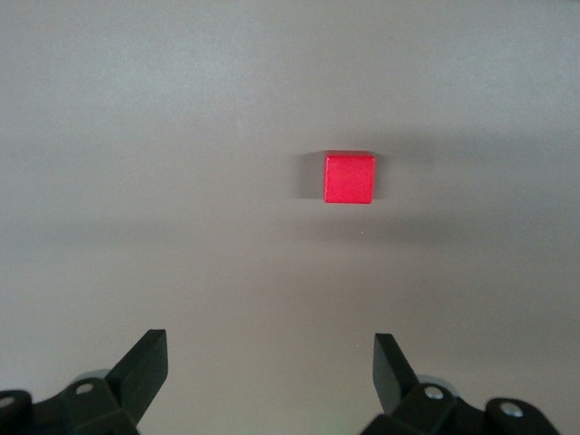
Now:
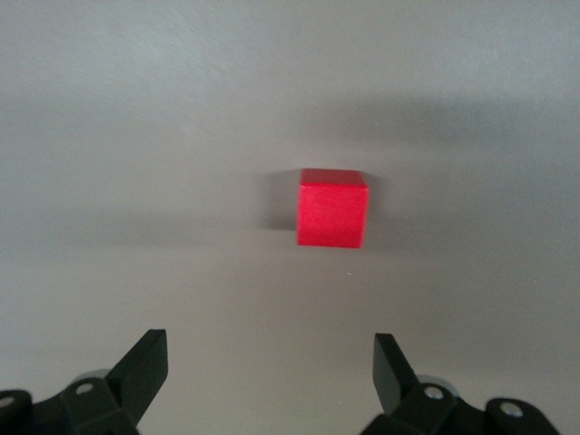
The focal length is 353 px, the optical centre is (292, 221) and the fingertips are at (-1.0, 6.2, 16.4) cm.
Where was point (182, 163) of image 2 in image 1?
[237, 149]
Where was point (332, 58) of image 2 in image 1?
[346, 70]
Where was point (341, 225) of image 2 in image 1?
[355, 185]
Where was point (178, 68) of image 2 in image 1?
[235, 80]
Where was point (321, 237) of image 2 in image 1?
[340, 194]
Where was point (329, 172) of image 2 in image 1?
[346, 152]
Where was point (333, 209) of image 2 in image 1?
[350, 173]
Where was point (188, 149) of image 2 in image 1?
[242, 138]
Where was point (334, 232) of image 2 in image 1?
[351, 190]
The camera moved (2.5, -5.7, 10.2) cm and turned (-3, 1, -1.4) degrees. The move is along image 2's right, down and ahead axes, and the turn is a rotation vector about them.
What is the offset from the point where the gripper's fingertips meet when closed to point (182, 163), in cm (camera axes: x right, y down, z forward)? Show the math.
Same point in image 1: (237, 149)
Lens distortion: small
Corrected for the turn = (237, 149) rotated by (3, -1, 1.4) degrees = (232, 128)
Shift in x = 232 − 182 = 50 px
Pixels from centre = 232 − 292 = -60 px
Depth = (focal length × move right − pixels from centre × move ahead) ÷ shift = (353 × 2.5 − (-60) × 10.2) ÷ 50 = (882.5 − (-612)) ÷ 50 = 1494.5 ÷ 50 = 29.9 cm
Right of the camera = (x − centre x) × depth ÷ focal length = (182 − 292) × 29.9 ÷ 353 = -9.3 cm
Down from the camera = (y − centre y) × depth ÷ focal length = (163 − 221) × 29.9 ÷ 353 = -4.9 cm
From the fingertips = (right, down, depth) − fingertips = (-9.3, -4.9, 29.9) − (-1.0, 6.2, 16.4) = (-8.3, -11.1, 13.5) cm
Between the fingers? no
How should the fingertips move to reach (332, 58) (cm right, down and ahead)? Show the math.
Same point in image 1: (346, 70)
Lens distortion: small, but the point shifts too little to triangulate reliably
Depth by eye ≈ 26.6 cm
Right of the camera = (x − centre x) × depth ÷ focal length = (332 − 292) × 26.6 ÷ 353 = 3.0 cm
Down from the camera = (y − centre y) × depth ÷ focal length = (58 − 221) × 26.6 ÷ 353 = -12.3 cm
From the fingertips = (right, down, depth) − fingertips = (3.0, -12.3, 26.6) − (-1.0, 6.2, 16.4) = (4.0, -18.5, 10.2) cm
Between the fingers? no
